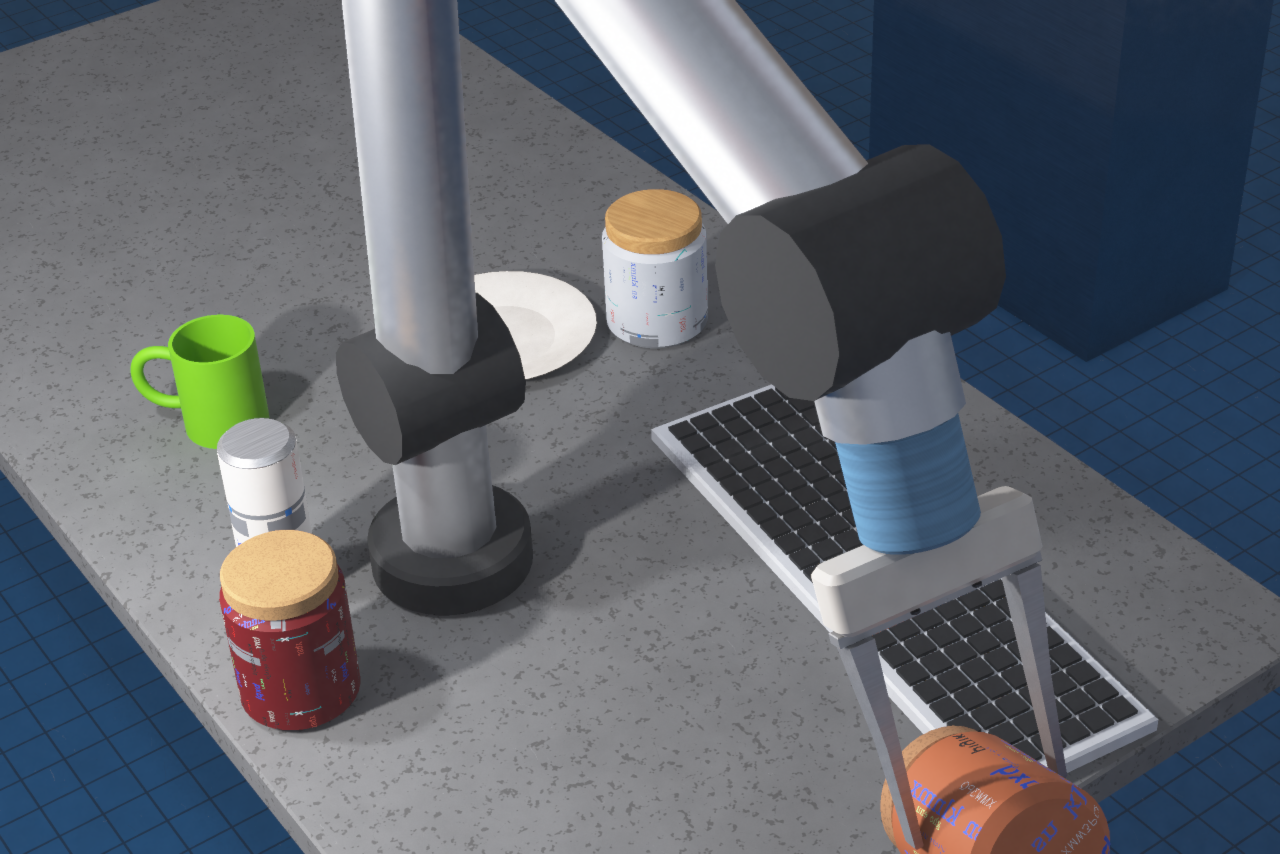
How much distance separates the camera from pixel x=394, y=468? 1.48 m
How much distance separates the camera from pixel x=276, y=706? 1.41 m
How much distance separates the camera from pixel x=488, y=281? 1.81 m
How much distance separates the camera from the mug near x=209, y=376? 1.62 m
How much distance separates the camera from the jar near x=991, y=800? 1.01 m
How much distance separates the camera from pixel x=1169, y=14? 2.81 m
